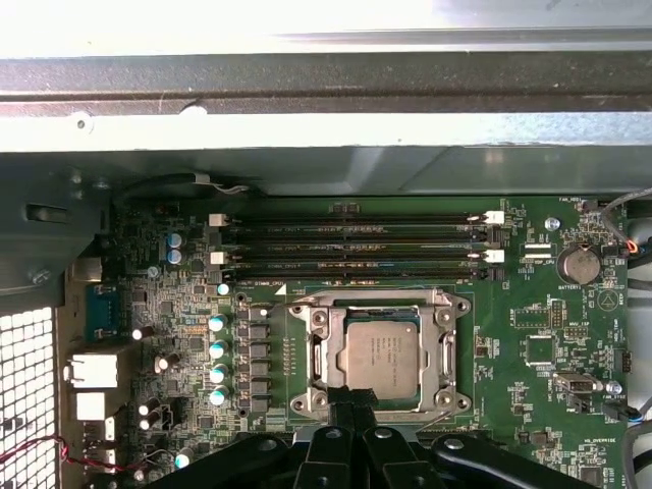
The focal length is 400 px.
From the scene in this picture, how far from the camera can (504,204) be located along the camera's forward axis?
0.753 ft

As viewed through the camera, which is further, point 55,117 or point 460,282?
point 460,282

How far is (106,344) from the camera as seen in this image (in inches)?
8.55

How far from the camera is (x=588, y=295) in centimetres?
23.0

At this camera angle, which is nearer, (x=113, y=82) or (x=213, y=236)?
(x=113, y=82)

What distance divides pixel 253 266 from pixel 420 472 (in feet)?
0.52

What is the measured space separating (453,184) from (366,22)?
0.12 m

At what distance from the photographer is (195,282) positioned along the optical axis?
0.757 ft

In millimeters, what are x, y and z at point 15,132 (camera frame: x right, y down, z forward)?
(-63, -24, 81)

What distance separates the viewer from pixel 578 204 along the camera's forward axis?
0.23 meters

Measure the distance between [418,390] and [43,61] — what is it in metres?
0.21

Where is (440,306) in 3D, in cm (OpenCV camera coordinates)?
(6.4, 3.2, 22.4)

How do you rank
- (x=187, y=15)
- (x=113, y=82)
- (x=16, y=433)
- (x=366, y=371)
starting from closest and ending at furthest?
(x=113, y=82) < (x=16, y=433) < (x=366, y=371) < (x=187, y=15)

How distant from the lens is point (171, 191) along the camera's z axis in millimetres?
209

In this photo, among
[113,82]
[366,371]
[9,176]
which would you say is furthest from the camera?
[366,371]

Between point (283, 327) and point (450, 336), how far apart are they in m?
0.09

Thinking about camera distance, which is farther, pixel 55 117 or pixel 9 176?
pixel 9 176

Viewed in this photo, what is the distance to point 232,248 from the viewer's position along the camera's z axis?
0.22m

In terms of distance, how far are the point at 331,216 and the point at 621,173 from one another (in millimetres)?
139

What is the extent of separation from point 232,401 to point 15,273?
0.424 ft

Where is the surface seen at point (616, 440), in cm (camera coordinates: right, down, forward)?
(16.8, 11.1, 23.0)

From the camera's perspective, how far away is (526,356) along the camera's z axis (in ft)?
0.76

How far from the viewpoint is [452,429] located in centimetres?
23.0
